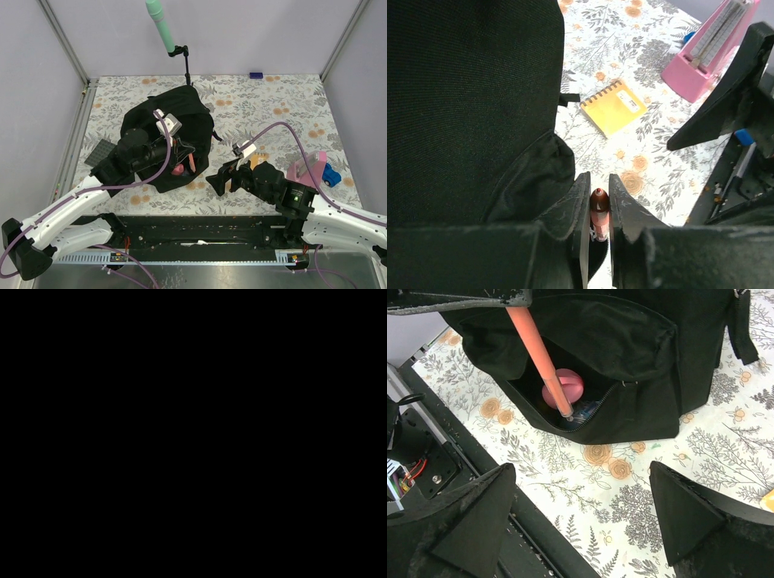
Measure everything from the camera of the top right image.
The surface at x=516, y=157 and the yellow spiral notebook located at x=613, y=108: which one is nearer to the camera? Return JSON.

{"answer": "surface at x=516, y=157"}

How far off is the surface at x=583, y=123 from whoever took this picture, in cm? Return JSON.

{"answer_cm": 46.9}

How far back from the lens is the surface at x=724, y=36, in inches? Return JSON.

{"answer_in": 16.5}

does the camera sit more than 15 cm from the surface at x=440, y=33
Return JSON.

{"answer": false}

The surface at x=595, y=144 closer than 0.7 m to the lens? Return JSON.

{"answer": true}

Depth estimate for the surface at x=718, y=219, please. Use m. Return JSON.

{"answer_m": 0.179}

